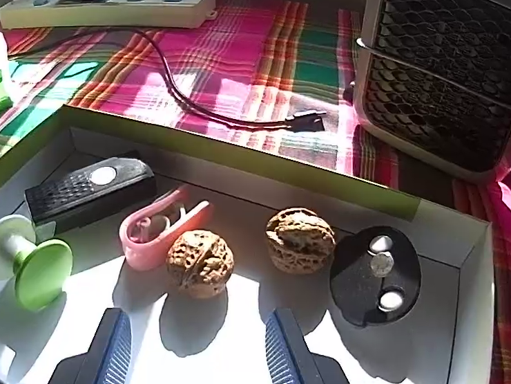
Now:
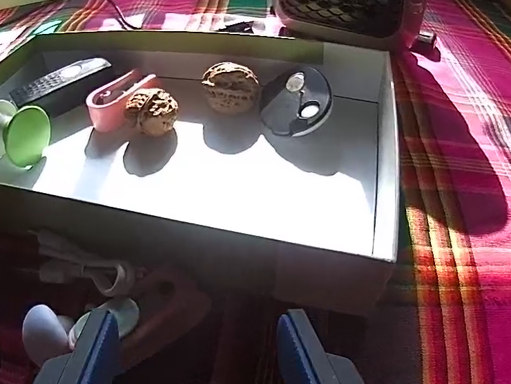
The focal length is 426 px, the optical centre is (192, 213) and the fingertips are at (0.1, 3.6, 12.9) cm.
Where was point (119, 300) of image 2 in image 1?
out of view
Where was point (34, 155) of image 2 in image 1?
[51, 291]
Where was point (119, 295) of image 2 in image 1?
out of view
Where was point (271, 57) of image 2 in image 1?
[352, 201]
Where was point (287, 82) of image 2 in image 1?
[370, 248]
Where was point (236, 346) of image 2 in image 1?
out of view
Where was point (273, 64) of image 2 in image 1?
[354, 212]
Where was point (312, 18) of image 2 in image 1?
[399, 131]
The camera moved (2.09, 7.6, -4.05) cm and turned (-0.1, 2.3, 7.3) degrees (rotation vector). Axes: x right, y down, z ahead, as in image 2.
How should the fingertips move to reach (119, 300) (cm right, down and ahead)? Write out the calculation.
In image 1: out of view, so can't triangulate
Depth by eye ≈ 13.7 cm
Right of the camera = (x − centre x) × depth / focal length = (119 − 192) × 13.7 / 426 = -2.3 cm
Down from the camera = (y − centre y) × depth / focal length = (300 − 213) × 13.7 / 426 = 2.8 cm
Offset = (right, down, depth) − fingertips = (-2.3, 2.8, 13.7) − (0.1, 3.6, 12.9) = (-2.4, -0.8, 0.8) cm
Between the fingers? maybe
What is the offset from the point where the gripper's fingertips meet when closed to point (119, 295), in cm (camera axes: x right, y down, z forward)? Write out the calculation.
In image 1: out of view, so can't triangulate
Depth by eye ≈ 13.9 cm
Right of the camera = (x − centre x) × depth / focal length = (119 − 192) × 13.9 / 426 = -2.4 cm
Down from the camera = (y − centre y) × depth / focal length = (295 − 213) × 13.9 / 426 = 2.7 cm
Offset = (right, down, depth) − fingertips = (-2.4, 2.7, 13.9) − (0.1, 3.6, 12.9) = (-2.5, -0.9, 1.0) cm
Between the fingers? maybe
